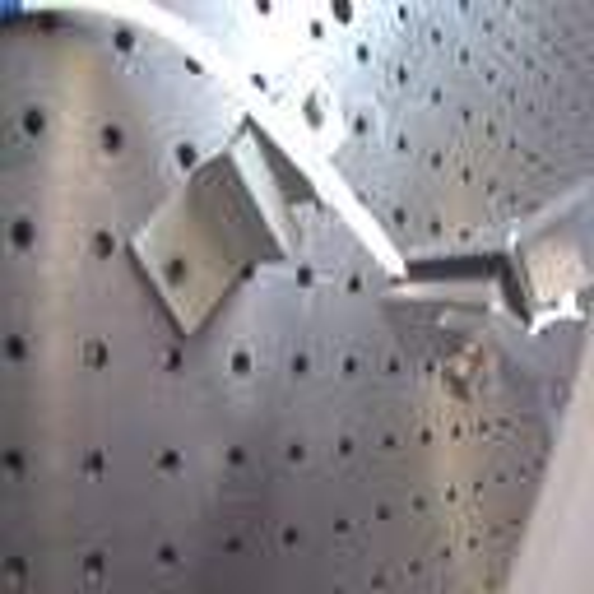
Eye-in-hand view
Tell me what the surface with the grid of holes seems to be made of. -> Bare metal
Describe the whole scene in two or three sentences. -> A metal surface covered in a regular grid of holes fills the view, with a bent metal bracket sitting on it. A white cable curves in from the upper left, and its end is at the metal jaws of a gripper on the right. A pale, blurry surface shows at the lower right edge.
The spot at pixel 262,480 vs the spot at pixel 76,146: how much deeper into the scene is the first? -> 3.8 cm
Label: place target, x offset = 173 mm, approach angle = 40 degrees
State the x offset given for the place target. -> 173 mm
